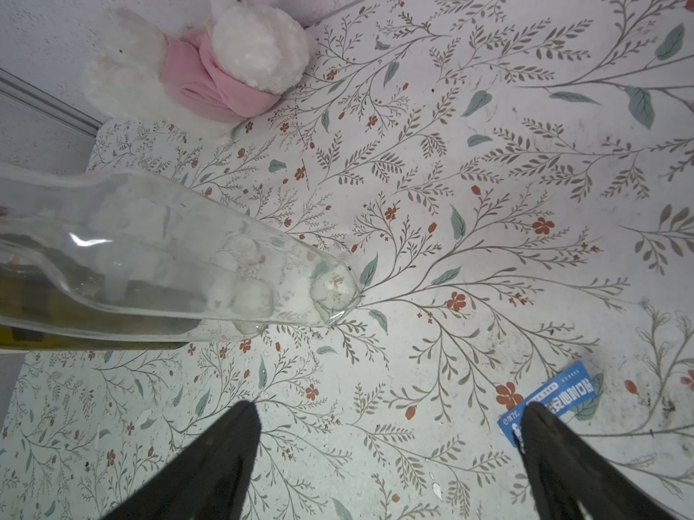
- how far forward along the tool axis is the blue label at pixel <558, 396> relative to the finger tips
Report lengths in inches.
= 3.3
- Do you need to move left to be aligned with the blue label at pixel <558, 396>? (Y/N)
= N.
